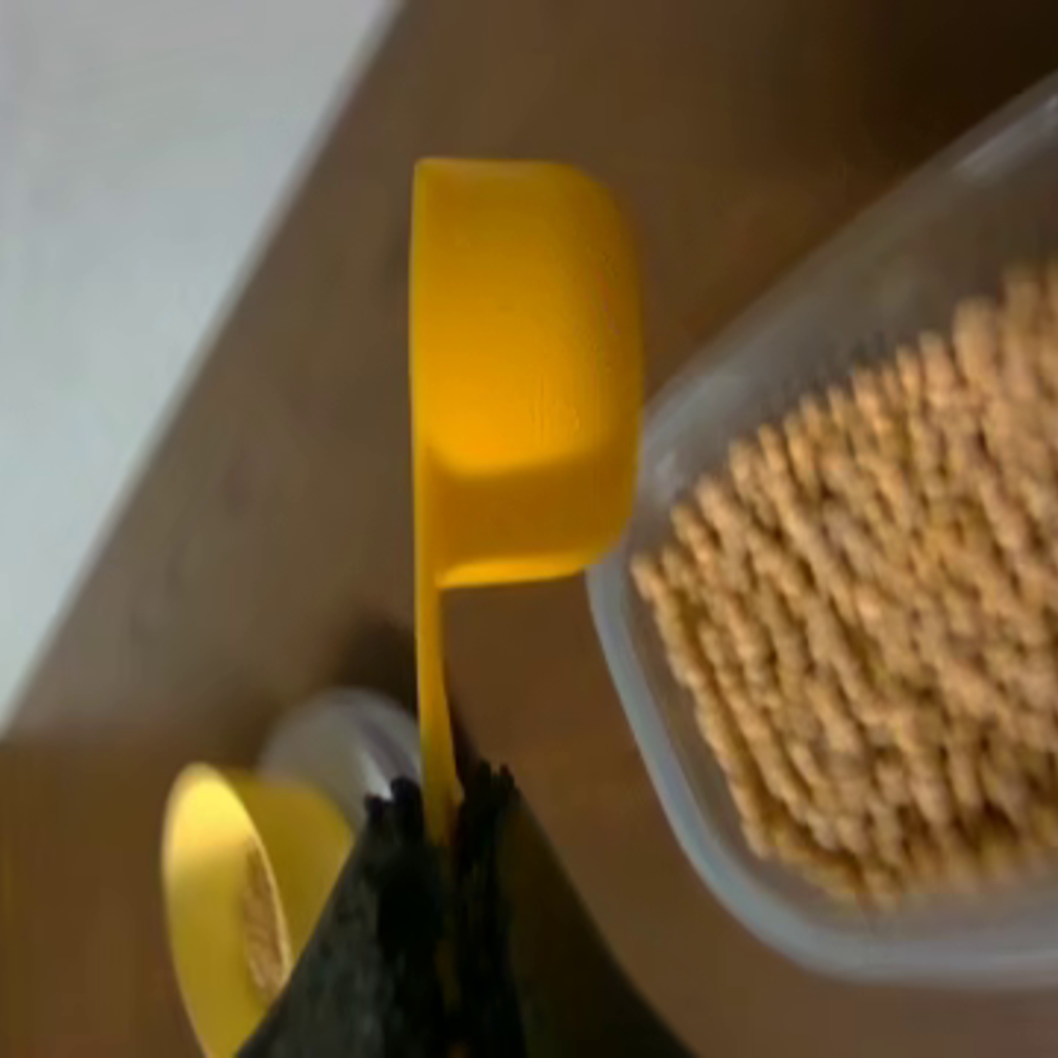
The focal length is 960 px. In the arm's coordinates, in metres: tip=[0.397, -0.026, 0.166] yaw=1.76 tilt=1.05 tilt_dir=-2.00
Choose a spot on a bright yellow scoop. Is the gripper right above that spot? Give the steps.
Bright yellow scoop: at (527, 277)
Going straight down, the gripper lands at: (1018, 764)
Offset right in the picture ~ -0.005 m
Offset up in the picture ~ 0.066 m
Picture right, in the arm's axes = (cos(yaw), sin(yaw)) = (cos(1.76), sin(1.76)) = (-0.188, 0.982)
Picture up, in the arm's axes = (-sin(yaw), cos(yaw)) = (-0.982, -0.188)
Move = offset right * picture right + offset up * picture up = -0.005 * (-0.188, 0.982) + 0.066 * (-0.982, -0.188) = (-0.064, -0.017) m
New position = tip + move = (0.397, -0.026) + (-0.064, -0.017) = (0.333, -0.043) m
Distance to move = sqrt((-0.064)**2 + (-0.017)**2) = 0.066 m
Lined up (within 0.02 m)? 0.066 >= 0.02, so no
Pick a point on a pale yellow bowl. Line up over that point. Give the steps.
Pale yellow bowl: at (207, 877)
Going straight down, the gripper lands at: (1018, 764)
Offset right in the picture ~ -0.326 m
Offset up in the picture ~ -0.087 m
Picture right, in the arm's axes = (cos(yaw), sin(yaw)) = (cos(1.76), sin(1.76)) = (-0.188, 0.982)
Picture up, in the arm's axes = (-sin(yaw), cos(yaw)) = (-0.982, -0.188)
Move = offset right * picture right + offset up * picture up = -0.326 * (-0.188, 0.982) + (-0.087) * (-0.982, -0.188) = (0.147, -0.304) m
New position = tip + move = (0.397, -0.026) + (0.147, -0.304) = (0.544, -0.330) m
Distance to move = sqrt(0.147**2 + (-0.304)**2) = 0.338 m
Already lined up (within 0.02 m)? 0.338 >= 0.02, so no
